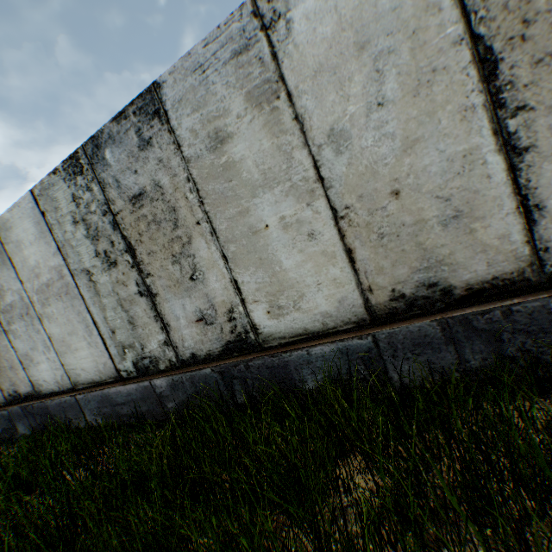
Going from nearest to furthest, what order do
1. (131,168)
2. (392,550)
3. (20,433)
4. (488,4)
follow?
(392,550), (488,4), (131,168), (20,433)

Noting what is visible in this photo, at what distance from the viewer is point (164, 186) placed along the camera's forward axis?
298 centimetres

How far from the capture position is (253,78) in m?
2.39

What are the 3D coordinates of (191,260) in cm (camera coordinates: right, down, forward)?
(-95, -18, 309)

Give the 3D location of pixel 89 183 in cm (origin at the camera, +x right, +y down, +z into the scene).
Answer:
(-228, -113, 337)

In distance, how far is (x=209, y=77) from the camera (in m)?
2.52

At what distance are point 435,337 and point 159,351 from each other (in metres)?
3.19

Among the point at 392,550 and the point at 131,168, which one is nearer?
the point at 392,550

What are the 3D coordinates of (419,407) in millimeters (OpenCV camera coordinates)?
(1175, 1076, 2258)

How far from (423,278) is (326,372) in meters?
1.29

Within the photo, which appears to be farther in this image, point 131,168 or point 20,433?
point 20,433

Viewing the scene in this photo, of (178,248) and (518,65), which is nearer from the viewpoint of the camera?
(518,65)

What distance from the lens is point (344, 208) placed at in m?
2.37

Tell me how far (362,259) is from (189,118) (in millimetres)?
2139

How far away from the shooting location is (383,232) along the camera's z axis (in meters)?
2.31

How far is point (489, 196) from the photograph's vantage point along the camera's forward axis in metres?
2.00

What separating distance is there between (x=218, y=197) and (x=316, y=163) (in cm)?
102

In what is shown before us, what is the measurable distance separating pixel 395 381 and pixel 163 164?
10.4ft

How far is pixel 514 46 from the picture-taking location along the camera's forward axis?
177 cm

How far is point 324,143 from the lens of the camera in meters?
2.31

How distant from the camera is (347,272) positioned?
8.20ft

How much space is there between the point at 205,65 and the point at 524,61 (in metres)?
2.42

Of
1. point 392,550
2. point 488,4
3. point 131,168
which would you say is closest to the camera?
point 392,550
